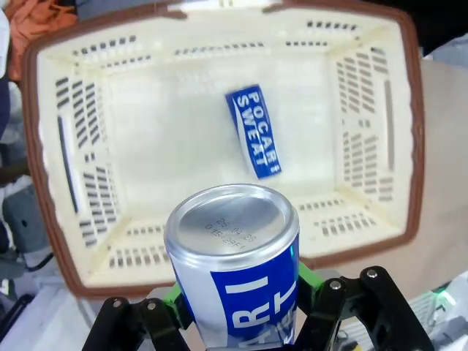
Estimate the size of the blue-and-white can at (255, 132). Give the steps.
True size: about 13.7 cm
Edge pixels: (242, 89), (269, 175)
Size in the image = sqrt((269 - 242)^2 + (175 - 89)^2) = 90 px
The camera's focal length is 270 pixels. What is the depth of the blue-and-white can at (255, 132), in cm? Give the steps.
Distance from the camera = focal length * true size / size in the image = 270 * 13.7 / 90 = 41.1 cm
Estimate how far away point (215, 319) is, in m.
0.103
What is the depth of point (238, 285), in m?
0.091
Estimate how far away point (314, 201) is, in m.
0.421
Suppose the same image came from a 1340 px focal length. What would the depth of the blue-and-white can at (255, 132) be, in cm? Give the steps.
Distance from the camera = focal length * true size / size in the image = 1340 * 13.7 / 90 = 204.0 cm
